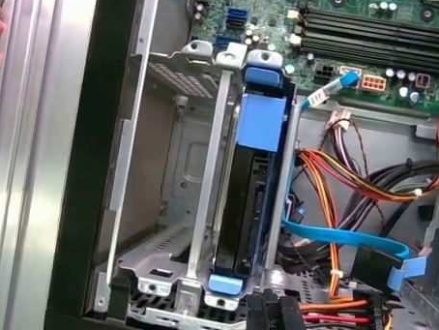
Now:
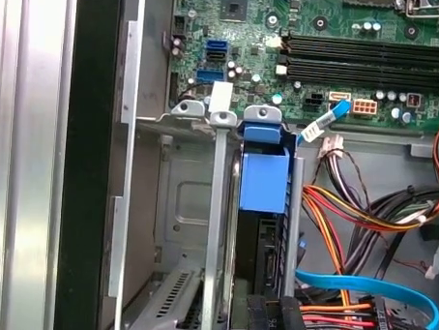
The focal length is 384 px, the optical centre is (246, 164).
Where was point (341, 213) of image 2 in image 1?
[340, 177]
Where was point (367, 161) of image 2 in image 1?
[373, 138]
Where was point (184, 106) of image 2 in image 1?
[194, 46]
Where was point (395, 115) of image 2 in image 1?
[403, 94]
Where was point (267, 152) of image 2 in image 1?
[266, 94]
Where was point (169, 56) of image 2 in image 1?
[192, 21]
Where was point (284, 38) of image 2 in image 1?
[302, 10]
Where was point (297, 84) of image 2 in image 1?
[310, 56]
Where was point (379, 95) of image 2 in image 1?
[389, 73]
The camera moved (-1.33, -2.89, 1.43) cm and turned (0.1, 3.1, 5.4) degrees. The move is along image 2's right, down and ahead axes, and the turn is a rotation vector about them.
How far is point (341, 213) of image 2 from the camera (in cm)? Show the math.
Same point in image 1: (340, 177)
Lens distortion: small
With the camera's turn undone = (340, 177) rotated by (-0.1, -3.1, -5.4) degrees = (319, 170)
Parallax in y = 170 - 213 = -43 px
Pixels from centre = 170 - 164 = 6 px
Depth = (focal length * move down - pixels from centre * move ahead) / parallax = (384 * (-2.89) - 6 * 1.43) / (-43) = (-1109.76 - 8.58) / (-43) = -1118.34 / (-43) = 26.0 cm
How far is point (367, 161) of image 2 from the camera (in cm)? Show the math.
Same point in image 1: (373, 138)
Lens distortion: small
With the camera's turn undone = (373, 138) rotated by (-0.1, -3.1, -5.4) degrees = (347, 128)
Parallax in y = 128 - 161 = -33 px
Pixels from centre = 128 - 164 = -36 px
Depth = (focal length * move down - pixels from centre * move ahead) / parallax = (384 * (-2.89) - (-36) * 1.43) / (-33) = (-1109.76 - (-51.48)) / (-33) = -1058.28 / (-33) = 32.1 cm
